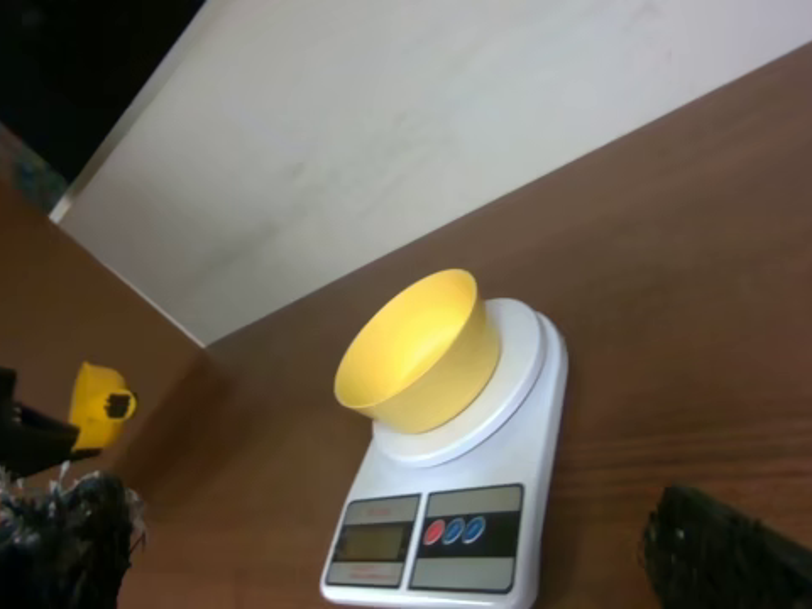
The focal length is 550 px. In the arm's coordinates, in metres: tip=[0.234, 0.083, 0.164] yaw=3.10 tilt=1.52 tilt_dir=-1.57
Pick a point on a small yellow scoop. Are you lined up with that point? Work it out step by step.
Small yellow scoop: pixel (105, 403)
Going straight down, the gripper lands: below the image
Offset right in the image ≈ -0.284 m
Offset up in the image ≈ 0.255 m
Image right, in the arm's axes = (cos(yaw), sin(yaw)) = (cos(3.10), sin(3.10)) = (-0.999, 0.042)
Image up, in the arm's axes = (-sin(yaw), cos(yaw)) = (-0.042, -0.999)
Move = offset right × image right + offset up × image up = -0.284 × (-0.999, 0.042) + 0.255 × (-0.042, -0.999) = (0.273, -0.267) m
Goal = tip + move = (0.234, 0.083) + (0.273, -0.267) = (0.507, -0.184) m
Distance to move = √(0.273² + (-0.267)²) = 0.382 m
Lined up (within 0.02 m)? 0.382 ≥ 0.02, so no
